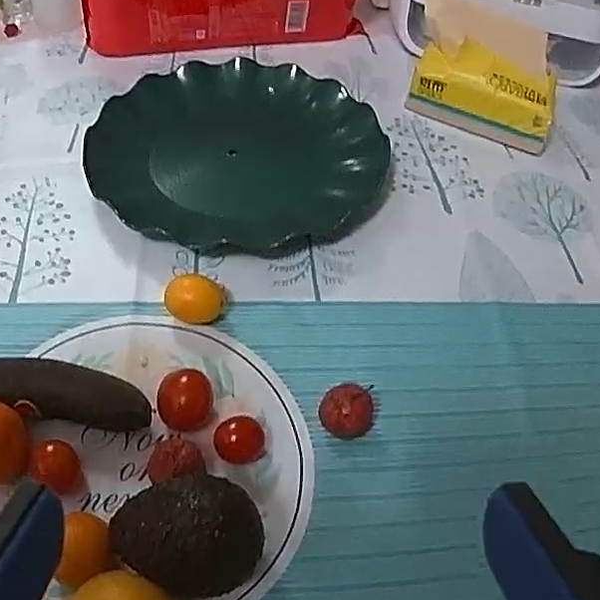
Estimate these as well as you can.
Q: If the arm carries something sideways from the dark banana to the red fruit at pixel [347, 410], which direction does it move across the picture, left or right?
a) right b) left
A: a
Q: To shift the view from the red fruit at pixel [347, 410] toward the dark avocado, should the camera pan left or right?
a) right b) left
A: b
Q: Suppose the dark avocado was accidentally set down in the dark banana's spot. To return it, should it go right or left in this view?
a) right b) left
A: a
